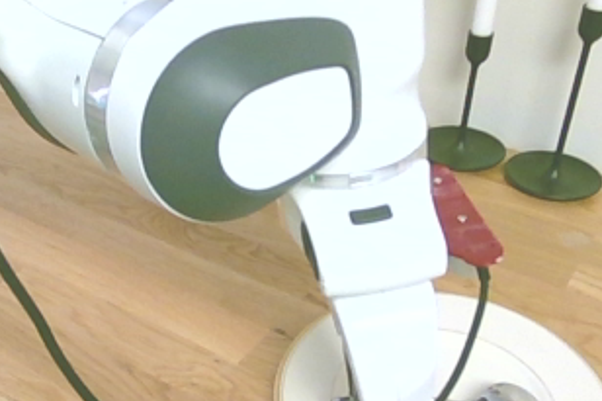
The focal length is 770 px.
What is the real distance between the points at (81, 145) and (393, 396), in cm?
20.3
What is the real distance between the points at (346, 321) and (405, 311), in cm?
3.0
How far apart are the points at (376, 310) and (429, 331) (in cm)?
2.9
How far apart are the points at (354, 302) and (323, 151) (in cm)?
8.7
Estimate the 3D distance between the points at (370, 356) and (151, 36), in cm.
18.7
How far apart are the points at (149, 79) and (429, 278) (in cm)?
16.6
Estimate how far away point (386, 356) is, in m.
0.391
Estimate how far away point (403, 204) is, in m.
0.391
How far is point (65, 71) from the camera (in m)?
0.352
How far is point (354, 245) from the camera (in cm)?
37.9
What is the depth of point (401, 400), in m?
0.407
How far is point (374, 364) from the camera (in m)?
0.393
